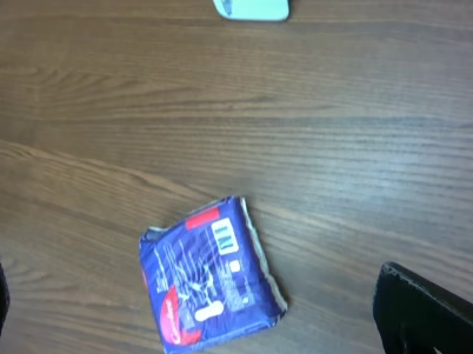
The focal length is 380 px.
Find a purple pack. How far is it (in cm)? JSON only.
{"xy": [217, 299], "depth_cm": 36.7}
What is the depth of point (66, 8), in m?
0.599
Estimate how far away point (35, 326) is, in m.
0.511
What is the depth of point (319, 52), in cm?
43.4
